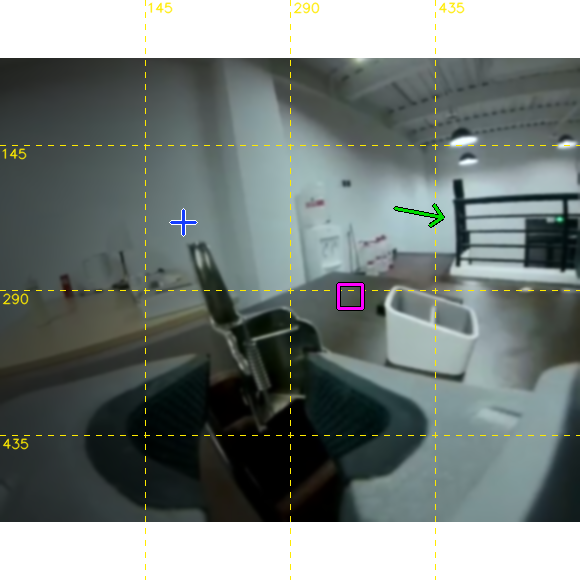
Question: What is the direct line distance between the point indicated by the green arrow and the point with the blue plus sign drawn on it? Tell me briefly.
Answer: Best guess: 5.59 m.

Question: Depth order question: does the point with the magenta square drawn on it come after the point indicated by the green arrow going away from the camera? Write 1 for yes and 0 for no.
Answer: 0

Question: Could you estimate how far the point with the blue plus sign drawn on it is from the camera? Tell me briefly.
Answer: Estimated at 1.36 m.

